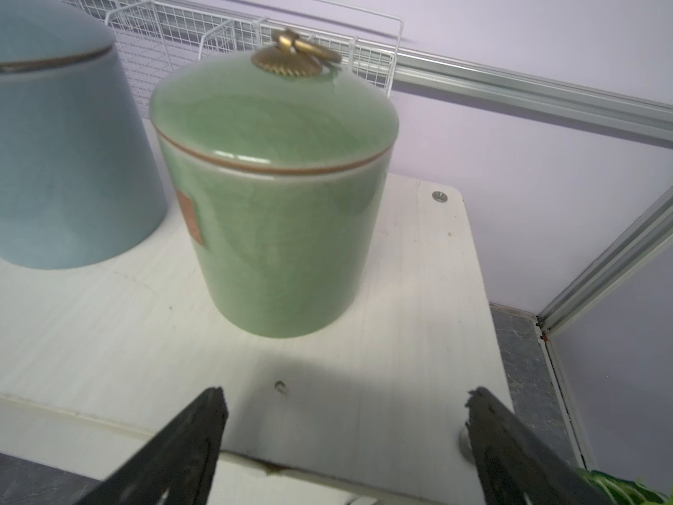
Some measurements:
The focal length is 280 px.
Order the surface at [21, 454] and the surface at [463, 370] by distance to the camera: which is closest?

surface at [463, 370]

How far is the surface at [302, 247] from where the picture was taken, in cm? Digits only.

9.4

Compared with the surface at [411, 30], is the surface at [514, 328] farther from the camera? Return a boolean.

true

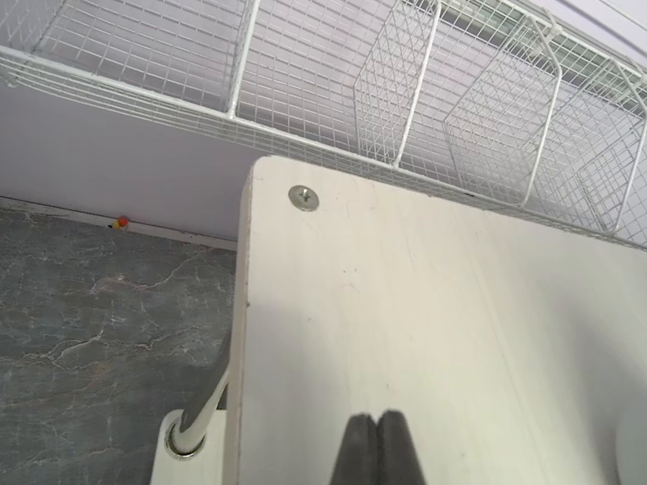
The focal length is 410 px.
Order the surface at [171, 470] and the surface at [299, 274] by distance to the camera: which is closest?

surface at [299, 274]

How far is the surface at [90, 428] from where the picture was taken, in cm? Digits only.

40.2

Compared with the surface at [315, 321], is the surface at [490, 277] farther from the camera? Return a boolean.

true

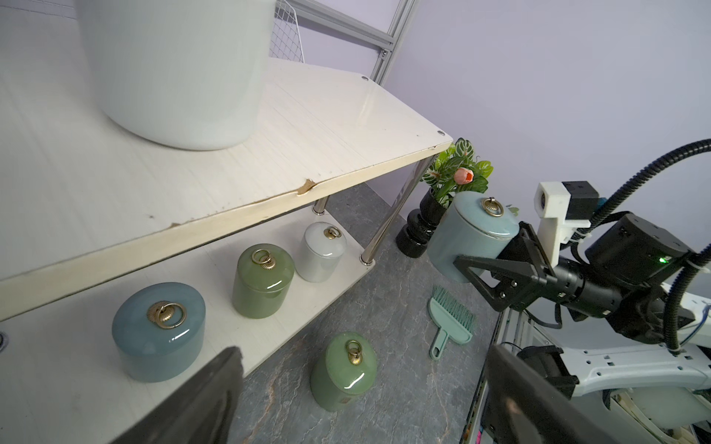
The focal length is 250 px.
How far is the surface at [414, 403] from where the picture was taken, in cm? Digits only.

44.1

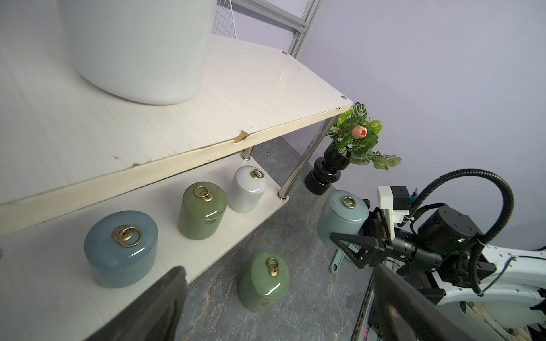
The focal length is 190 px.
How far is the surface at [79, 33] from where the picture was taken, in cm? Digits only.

9.6

